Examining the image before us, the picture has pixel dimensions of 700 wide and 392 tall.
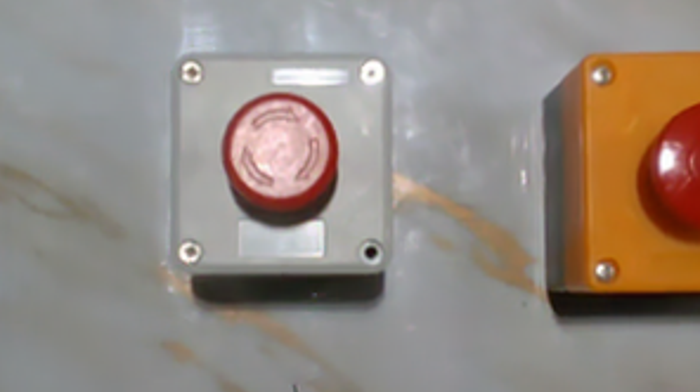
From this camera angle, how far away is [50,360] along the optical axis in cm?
40.0

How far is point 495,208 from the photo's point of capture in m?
0.41

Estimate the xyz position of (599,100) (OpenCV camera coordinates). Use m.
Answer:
(0.081, -0.031, 0.352)

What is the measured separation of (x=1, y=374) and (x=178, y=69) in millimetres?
142

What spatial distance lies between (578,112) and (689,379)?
0.398 feet

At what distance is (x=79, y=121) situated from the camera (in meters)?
0.41

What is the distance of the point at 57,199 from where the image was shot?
40.7 centimetres

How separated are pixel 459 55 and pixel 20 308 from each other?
0.19 metres

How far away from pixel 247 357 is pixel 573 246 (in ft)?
0.42

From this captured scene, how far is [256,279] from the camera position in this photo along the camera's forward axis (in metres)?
0.41

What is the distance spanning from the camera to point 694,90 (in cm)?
35.2

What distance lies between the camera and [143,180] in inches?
16.08

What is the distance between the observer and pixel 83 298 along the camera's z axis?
40.3 cm

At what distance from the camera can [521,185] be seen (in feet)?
1.36

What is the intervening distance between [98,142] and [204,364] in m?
0.09

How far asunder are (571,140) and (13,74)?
210 millimetres

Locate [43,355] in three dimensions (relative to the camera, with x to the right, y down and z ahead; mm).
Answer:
(-115, 60, 400)

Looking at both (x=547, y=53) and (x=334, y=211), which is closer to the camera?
(x=334, y=211)

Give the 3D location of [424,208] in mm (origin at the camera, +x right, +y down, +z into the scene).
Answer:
(29, 5, 411)

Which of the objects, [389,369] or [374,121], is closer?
[374,121]
